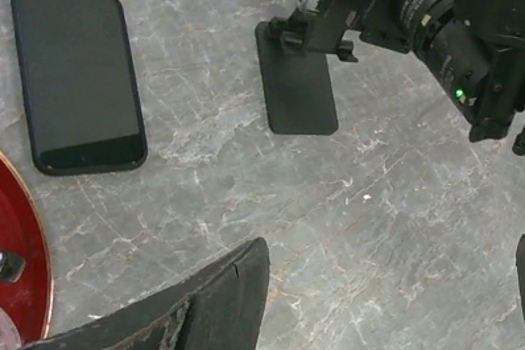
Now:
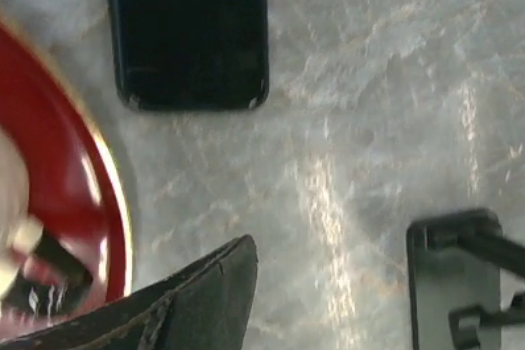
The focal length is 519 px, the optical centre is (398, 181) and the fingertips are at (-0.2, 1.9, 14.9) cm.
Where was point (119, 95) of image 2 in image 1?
[35, 164]
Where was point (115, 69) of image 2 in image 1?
[31, 147]
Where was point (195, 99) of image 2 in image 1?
[94, 161]
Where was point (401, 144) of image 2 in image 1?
[257, 184]
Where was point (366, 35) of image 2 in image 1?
[215, 114]
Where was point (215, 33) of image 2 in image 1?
[104, 118]
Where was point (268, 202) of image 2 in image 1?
[159, 234]
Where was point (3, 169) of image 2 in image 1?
out of view
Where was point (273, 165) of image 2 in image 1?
[159, 207]
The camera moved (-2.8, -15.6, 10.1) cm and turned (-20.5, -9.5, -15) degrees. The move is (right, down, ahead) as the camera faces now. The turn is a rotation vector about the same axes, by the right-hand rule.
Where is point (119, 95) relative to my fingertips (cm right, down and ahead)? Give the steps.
In image 1: (35, 164)
Lens distortion: small
Corrected for the turn = (35, 164) rotated by (20.5, 9.5, 15) degrees = (161, -107)
Disparity in y = -107 - 95 = -202 px
Pixels from centre = -107 - 181 = -288 px
Depth = (focal length * move down - pixels from centre * move ahead) / disparity = (519 * (-15.6) - (-288) * 10.1) / (-202) = (-8096.4 - (-2908.8)) / (-202) = -5187.6 / (-202) = 25.7 cm
Right of the camera ≈ -14.0 cm
Down from the camera ≈ -4.3 cm
Offset = (right, down, depth) - fingertips = (-14.0, -4.3, 25.7) - (-0.2, 1.9, 14.9) = (-13.8, -6.2, 10.8) cm
If I closed now, would that point be between the fingertips? no
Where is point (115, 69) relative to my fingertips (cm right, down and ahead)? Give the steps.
In image 1: (31, 147)
Lens distortion: small
Corrected for the turn = (31, 147) rotated by (20.5, 9.5, 15) degrees = (158, -127)
Disparity in y = -127 - 69 = -196 px
Pixels from centre = -127 - 181 = -308 px
Depth = (focal length * move down - pixels from centre * move ahead) / disparity = (519 * (-15.6) - (-308) * 10.1) / (-196) = (-8096.4 - (-3110.8)) / (-196) = -4985.6 / (-196) = 25.4 cm
Right of the camera ≈ -14.0 cm
Down from the camera ≈ -5.6 cm
Offset = (right, down, depth) - fingertips = (-14.0, -5.6, 25.4) - (-0.2, 1.9, 14.9) = (-13.8, -7.5, 10.5) cm
If I closed now, would that point be between the fingertips? no
